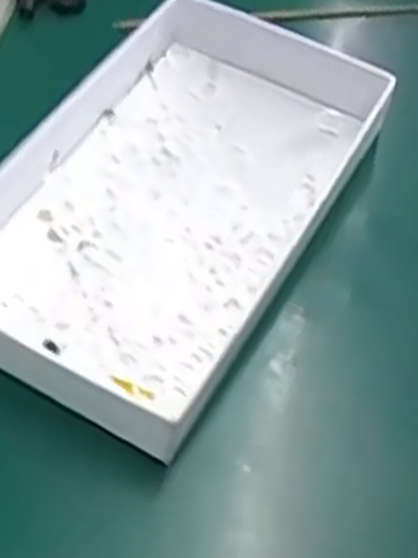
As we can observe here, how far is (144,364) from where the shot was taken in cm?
31.2

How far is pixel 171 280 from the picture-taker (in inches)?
12.88

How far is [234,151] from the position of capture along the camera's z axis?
0.375 m

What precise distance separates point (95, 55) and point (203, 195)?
0.370ft

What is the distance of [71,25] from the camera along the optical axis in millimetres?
420

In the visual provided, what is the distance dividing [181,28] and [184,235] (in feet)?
0.357

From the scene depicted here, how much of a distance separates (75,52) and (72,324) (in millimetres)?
160

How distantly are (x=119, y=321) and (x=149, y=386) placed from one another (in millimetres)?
25

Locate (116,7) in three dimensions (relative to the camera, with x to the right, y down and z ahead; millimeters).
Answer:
(-42, -123, 428)

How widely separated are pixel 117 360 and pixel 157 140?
10.3cm

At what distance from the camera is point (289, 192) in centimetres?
36.6

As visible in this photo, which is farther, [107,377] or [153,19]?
[153,19]

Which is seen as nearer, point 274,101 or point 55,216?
point 55,216

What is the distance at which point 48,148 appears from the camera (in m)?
0.357

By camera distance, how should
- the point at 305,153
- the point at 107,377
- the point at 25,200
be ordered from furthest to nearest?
the point at 305,153, the point at 25,200, the point at 107,377

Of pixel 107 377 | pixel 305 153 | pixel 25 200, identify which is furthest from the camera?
pixel 305 153

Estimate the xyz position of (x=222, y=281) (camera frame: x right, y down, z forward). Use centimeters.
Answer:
(0.5, 0.1, 33.4)

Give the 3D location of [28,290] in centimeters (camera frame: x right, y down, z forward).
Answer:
(-6.1, 0.4, 32.5)

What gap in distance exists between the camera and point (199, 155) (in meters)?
0.370

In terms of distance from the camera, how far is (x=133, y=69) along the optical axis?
1.295 feet

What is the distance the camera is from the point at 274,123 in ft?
1.282

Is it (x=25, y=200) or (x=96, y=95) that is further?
(x=96, y=95)

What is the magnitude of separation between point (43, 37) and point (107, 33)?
29 millimetres
